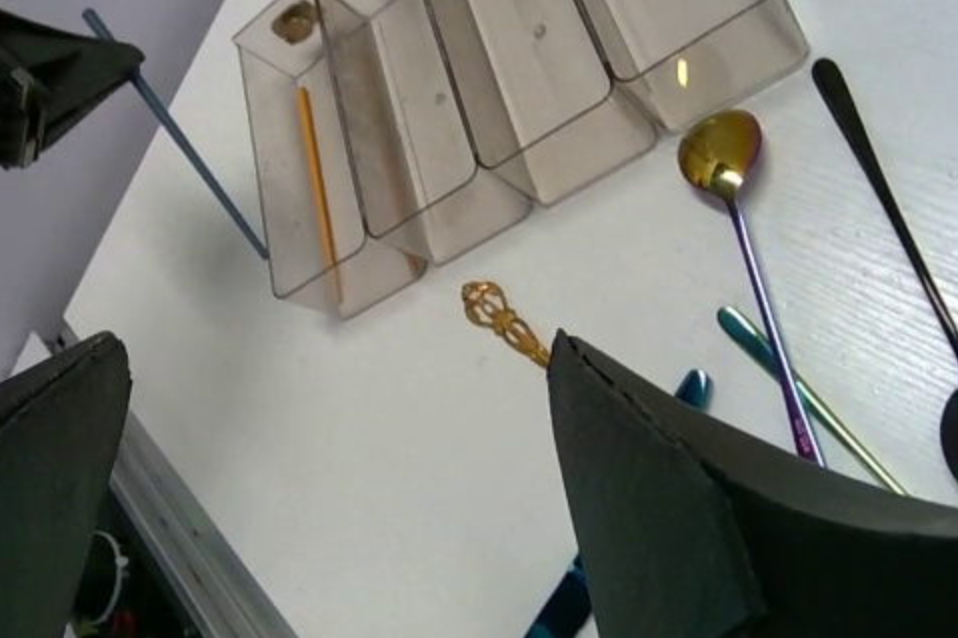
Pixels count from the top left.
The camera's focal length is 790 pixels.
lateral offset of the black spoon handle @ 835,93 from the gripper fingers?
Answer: Maybe 0.219 m right.
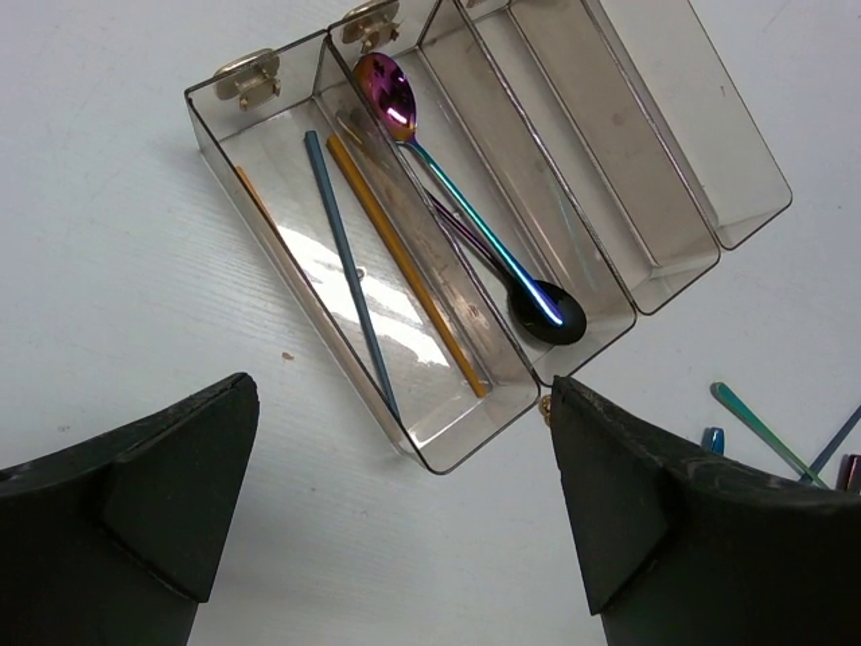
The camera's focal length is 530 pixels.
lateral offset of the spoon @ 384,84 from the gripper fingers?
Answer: Maybe 0.018 m left.
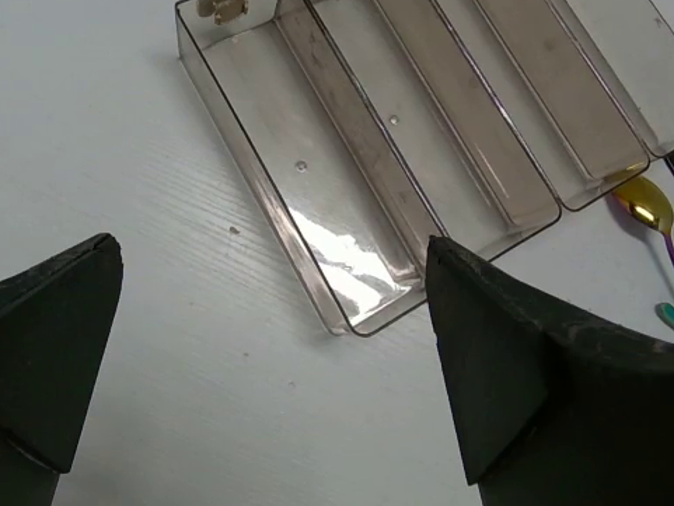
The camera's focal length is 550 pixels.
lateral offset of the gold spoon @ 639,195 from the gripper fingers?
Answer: Maybe 0.265 m right.
